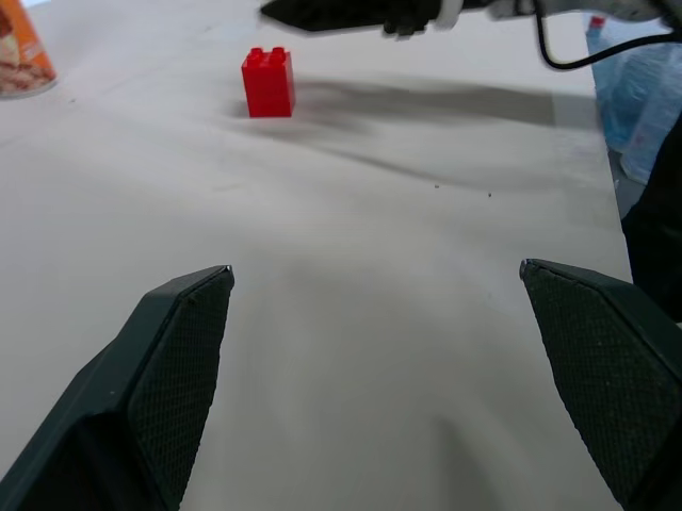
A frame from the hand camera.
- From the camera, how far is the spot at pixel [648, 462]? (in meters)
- Somewhere near 0.061 meters.
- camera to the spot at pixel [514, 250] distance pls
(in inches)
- 7.6 inches, roughly.
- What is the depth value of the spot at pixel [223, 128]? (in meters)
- 0.286 meters, roughly.
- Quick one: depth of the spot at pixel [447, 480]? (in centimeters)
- Looks like 12.0 centimeters.
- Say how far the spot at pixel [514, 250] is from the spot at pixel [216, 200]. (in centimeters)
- I get 15.2 centimeters.
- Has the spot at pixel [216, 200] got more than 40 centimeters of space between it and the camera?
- No.
